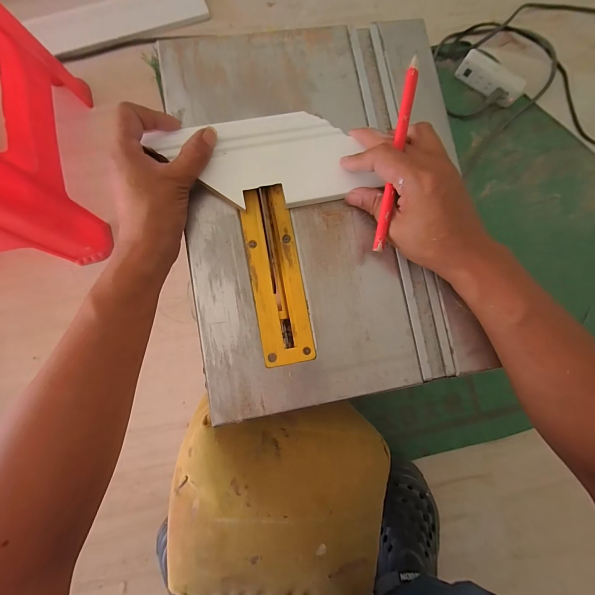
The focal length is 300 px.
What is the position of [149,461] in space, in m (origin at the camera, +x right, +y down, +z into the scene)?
(-0.264, 0.293, 0.542)

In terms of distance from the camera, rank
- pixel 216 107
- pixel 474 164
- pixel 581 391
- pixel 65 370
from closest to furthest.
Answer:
pixel 65 370 < pixel 581 391 < pixel 216 107 < pixel 474 164

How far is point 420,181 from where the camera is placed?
0.802 feet

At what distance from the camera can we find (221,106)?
1.039ft

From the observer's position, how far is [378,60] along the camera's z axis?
0.339 m

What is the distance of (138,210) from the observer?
0.258 m

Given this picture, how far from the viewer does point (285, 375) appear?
0.952 feet

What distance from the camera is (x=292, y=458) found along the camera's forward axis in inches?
12.94

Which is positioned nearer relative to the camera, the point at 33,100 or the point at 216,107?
the point at 216,107

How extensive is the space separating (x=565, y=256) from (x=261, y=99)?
64.7cm

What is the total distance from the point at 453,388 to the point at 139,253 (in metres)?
0.568

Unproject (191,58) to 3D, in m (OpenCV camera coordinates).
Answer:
(-0.112, -0.251, 0.319)

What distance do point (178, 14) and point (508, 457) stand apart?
1.134 meters

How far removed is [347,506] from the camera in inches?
12.69

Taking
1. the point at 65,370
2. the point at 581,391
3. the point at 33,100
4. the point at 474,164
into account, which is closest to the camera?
the point at 65,370

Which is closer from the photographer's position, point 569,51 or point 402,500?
point 402,500

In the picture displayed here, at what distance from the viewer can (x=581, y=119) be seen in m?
0.644

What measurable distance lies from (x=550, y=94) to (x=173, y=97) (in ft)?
2.535

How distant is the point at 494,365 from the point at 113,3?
36.62 inches

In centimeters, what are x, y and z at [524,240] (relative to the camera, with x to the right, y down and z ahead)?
(46.4, -11.7, 62.2)

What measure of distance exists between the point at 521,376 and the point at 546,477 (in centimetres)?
44.3

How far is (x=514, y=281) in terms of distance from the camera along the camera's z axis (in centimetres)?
26.9

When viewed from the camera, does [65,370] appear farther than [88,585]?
No
